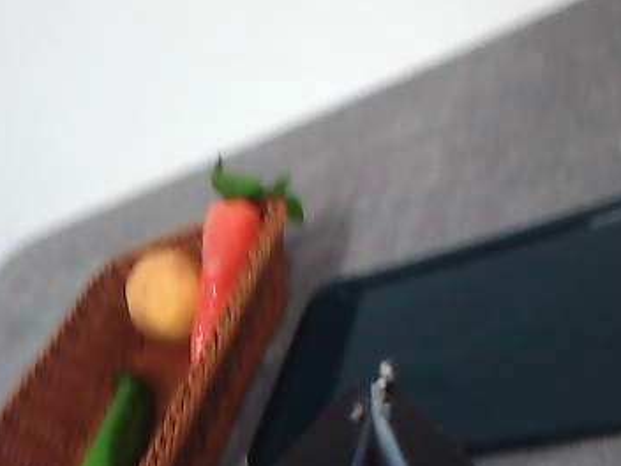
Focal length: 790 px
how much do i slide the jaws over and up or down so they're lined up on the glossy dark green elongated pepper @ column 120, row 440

0.153 metres left / 0.213 metres down

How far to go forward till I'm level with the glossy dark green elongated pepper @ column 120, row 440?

0.306 metres

